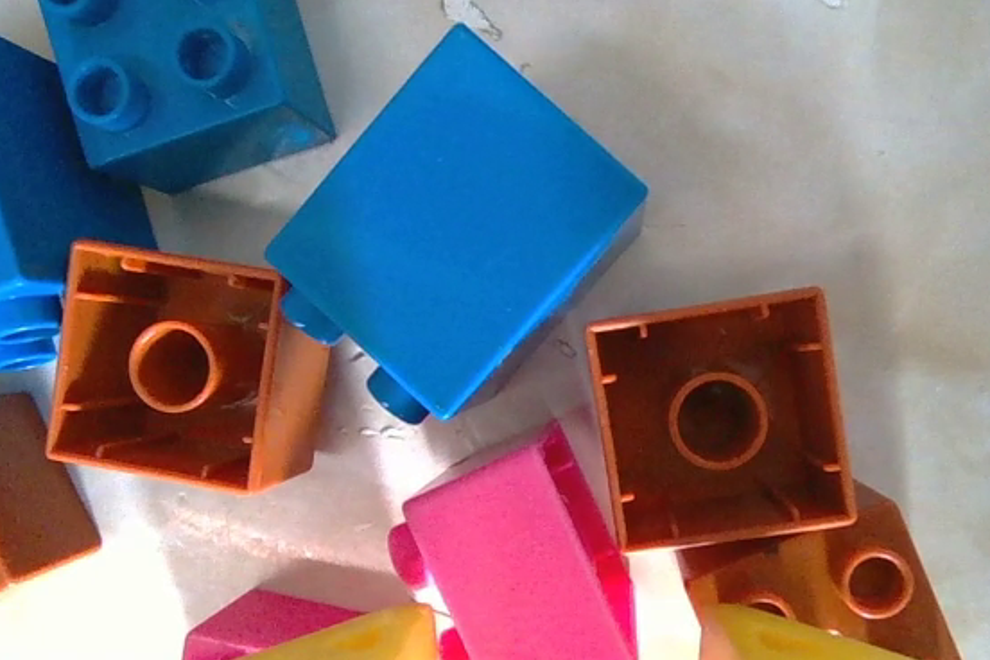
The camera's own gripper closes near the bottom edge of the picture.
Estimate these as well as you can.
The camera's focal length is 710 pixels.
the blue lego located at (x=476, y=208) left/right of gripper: left
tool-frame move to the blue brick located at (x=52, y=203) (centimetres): 7.4 to the left, 5.1 up, 3.2 forward
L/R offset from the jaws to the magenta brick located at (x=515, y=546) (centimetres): 0.7 to the left
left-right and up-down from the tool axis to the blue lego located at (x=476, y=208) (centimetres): 1.1 to the left, 5.3 up
